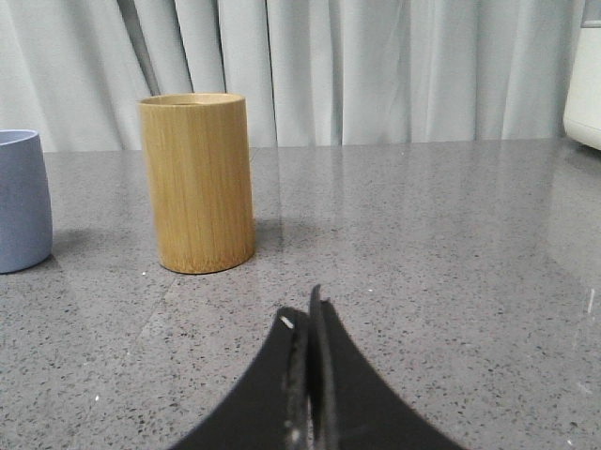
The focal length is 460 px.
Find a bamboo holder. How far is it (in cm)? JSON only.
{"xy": [195, 183], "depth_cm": 33.6}
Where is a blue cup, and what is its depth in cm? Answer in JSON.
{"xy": [23, 199], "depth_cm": 36.4}
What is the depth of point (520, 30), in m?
0.682
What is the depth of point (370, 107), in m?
0.744
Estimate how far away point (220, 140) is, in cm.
33.2
